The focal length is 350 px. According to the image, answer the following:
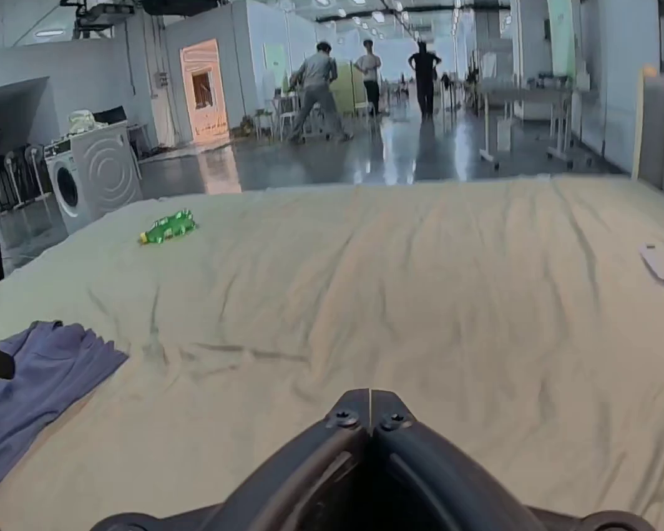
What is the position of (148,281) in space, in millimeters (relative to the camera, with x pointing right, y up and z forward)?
(-385, -38, 684)

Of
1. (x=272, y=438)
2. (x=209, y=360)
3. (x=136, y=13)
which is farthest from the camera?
(x=136, y=13)

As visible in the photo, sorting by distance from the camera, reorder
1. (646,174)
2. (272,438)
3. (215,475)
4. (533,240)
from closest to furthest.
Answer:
(215,475)
(272,438)
(533,240)
(646,174)

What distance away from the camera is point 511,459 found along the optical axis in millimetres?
263

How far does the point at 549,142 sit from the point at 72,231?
16.736 feet

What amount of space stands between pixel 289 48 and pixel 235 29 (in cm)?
122.2

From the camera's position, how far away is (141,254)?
0.822m

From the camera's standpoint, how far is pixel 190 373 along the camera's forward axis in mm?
432

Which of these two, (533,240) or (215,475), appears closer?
(215,475)

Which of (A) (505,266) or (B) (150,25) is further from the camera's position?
(B) (150,25)

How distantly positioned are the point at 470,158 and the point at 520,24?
3306mm

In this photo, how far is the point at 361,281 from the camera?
57.6 cm

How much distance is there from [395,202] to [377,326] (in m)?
0.497

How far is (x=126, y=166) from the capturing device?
259.0 cm

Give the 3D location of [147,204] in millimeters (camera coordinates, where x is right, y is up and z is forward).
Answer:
(-760, 237, 1324)

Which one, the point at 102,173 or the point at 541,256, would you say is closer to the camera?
the point at 541,256

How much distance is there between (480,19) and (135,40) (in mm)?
7304

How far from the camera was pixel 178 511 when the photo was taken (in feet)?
0.859

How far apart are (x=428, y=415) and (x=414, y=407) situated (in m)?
0.018

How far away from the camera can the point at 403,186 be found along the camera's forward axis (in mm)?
1009

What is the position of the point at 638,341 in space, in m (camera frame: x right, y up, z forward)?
(0.384, -0.105, 0.330)

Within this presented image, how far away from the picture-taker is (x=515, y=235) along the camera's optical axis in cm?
63.1

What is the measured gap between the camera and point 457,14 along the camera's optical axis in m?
5.674
